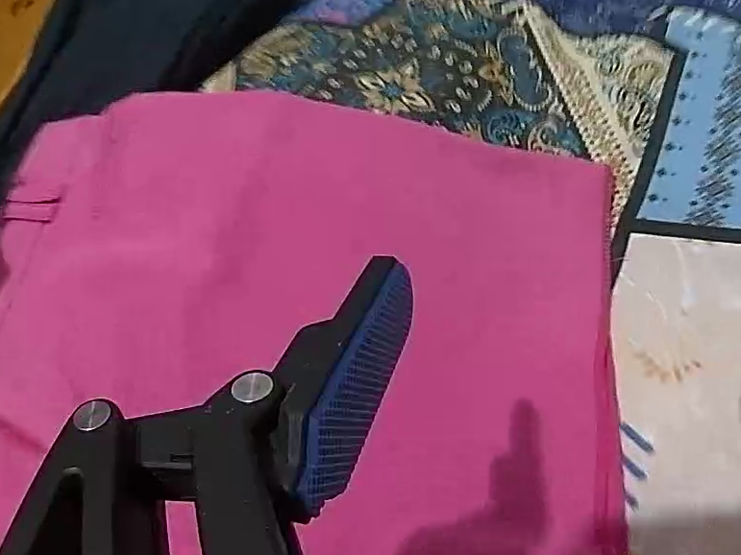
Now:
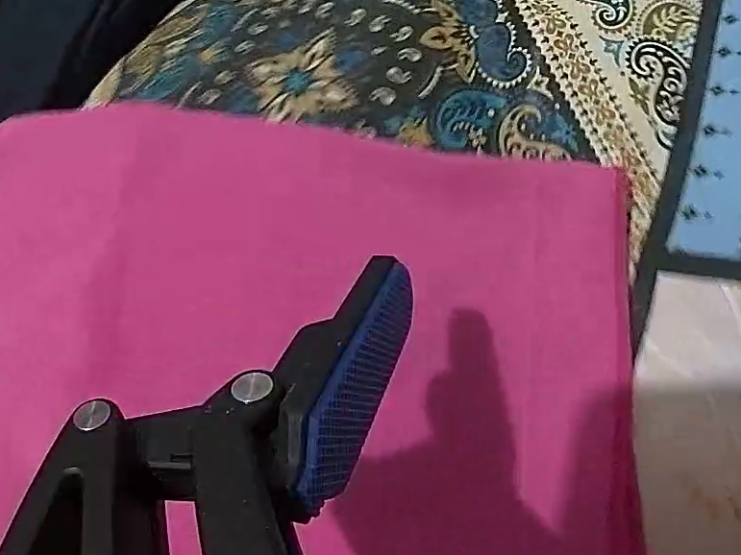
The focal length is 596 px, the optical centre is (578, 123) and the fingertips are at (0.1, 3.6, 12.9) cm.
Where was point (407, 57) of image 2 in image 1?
[468, 83]
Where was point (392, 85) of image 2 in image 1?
[458, 100]
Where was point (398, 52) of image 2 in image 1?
[463, 79]
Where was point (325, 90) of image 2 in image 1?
[412, 99]
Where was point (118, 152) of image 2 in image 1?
[250, 125]
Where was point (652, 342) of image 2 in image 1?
[623, 274]
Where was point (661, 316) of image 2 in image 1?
[631, 259]
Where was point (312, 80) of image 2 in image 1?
[403, 91]
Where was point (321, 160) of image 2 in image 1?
[411, 144]
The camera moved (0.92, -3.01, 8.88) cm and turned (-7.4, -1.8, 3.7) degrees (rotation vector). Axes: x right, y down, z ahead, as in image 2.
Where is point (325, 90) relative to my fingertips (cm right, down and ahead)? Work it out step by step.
Match in image 1: (412, 99)
Lens distortion: too large to triangulate
Estimated depth ≈ 16.8 cm
Right of the camera ≈ -7.6 cm
Down from the camera ≈ -1.0 cm
Offset = (right, down, depth) - fingertips = (-7.6, -1.0, 16.8) - (0.1, 3.6, 12.9) = (-7.7, -4.6, 3.9) cm
Is that point where the fingertips would close? no
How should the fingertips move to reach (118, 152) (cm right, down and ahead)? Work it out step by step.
Match in image 1: (250, 125)
Lens distortion: too large to triangulate
Estimated depth ≈ 14.5 cm
Right of the camera ≈ -14.4 cm
Down from the camera ≈ 0.9 cm
Offset = (right, down, depth) - fingertips = (-14.4, 0.9, 14.5) - (0.1, 3.6, 12.9) = (-14.5, -2.7, 1.6) cm
Is that point where the fingertips would close? no
